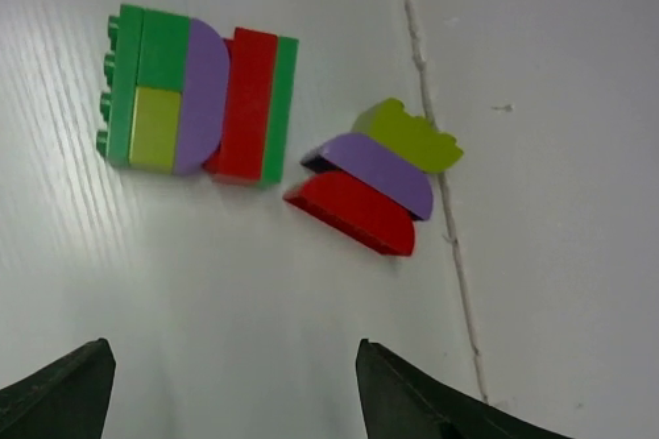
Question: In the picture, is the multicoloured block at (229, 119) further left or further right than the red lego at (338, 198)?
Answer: left

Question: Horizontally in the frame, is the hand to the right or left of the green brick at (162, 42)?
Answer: right

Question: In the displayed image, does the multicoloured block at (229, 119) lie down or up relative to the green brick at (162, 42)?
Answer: down

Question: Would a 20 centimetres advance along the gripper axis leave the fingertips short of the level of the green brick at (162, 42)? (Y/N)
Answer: N

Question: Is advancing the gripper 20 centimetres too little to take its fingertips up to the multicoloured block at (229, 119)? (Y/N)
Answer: N

